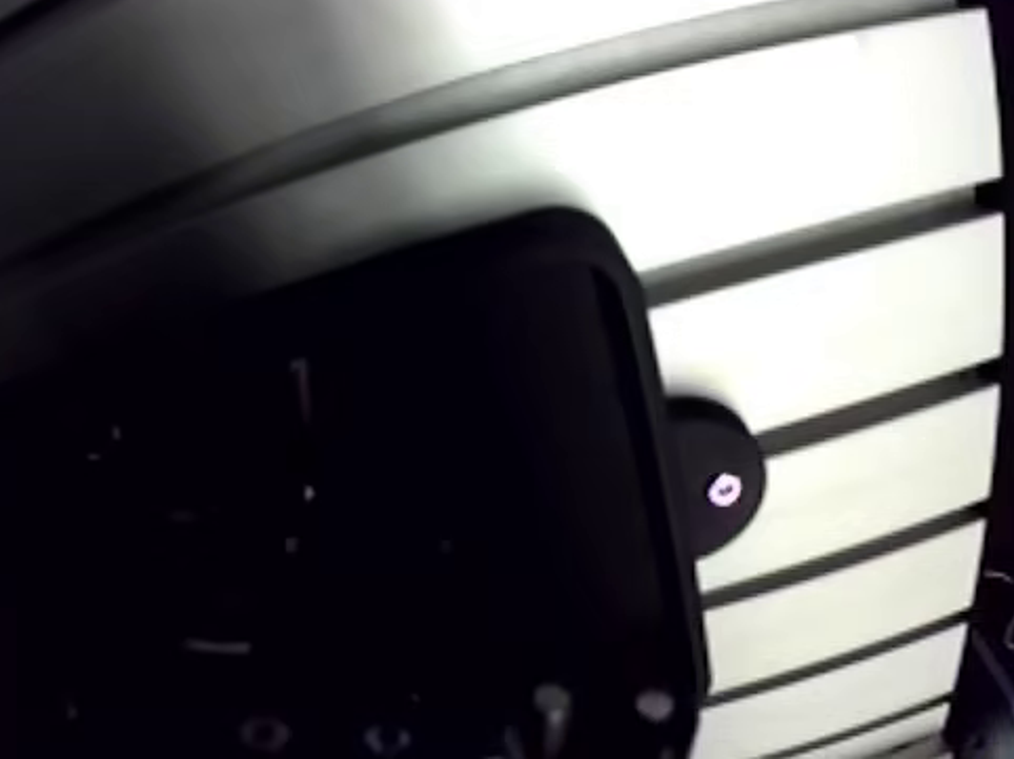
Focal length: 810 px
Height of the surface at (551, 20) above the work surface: 0 centimeters
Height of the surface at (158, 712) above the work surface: 10 centimeters
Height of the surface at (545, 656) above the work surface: 8 centimeters
